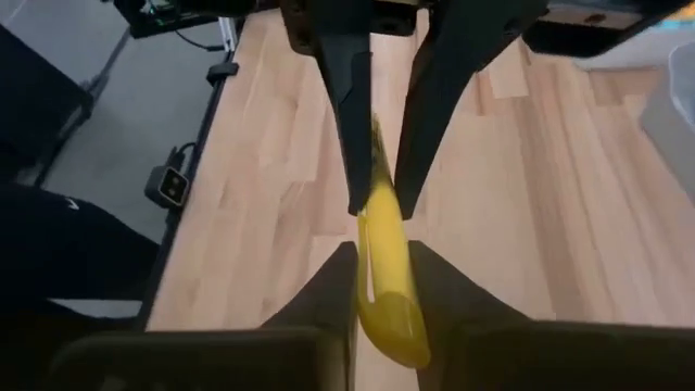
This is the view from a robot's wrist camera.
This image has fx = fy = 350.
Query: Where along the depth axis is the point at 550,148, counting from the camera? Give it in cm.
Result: That's 39.9 cm.
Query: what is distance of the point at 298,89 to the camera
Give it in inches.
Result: Depth: 21.9 in.
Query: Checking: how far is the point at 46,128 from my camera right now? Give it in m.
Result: The depth is 2.023 m.
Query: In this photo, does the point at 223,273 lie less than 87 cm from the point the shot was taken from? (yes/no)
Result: yes
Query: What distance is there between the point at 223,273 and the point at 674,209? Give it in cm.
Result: Roughly 48.3 cm in a straight line.
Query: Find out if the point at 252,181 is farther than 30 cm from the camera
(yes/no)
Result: yes
